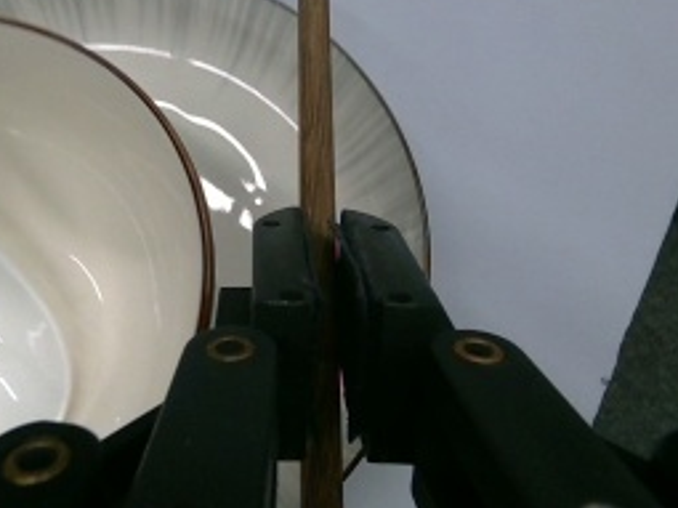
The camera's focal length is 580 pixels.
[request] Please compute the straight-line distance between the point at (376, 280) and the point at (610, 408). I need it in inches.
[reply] Roughly 33.0 inches in a straight line.
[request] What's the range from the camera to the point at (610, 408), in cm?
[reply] Roughly 81.7 centimetres.
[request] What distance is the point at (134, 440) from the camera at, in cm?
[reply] The camera is 6.5 centimetres from the point at (134, 440).
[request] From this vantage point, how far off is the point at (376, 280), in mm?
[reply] Approximately 83 millimetres.
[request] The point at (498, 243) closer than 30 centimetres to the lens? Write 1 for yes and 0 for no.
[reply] 1
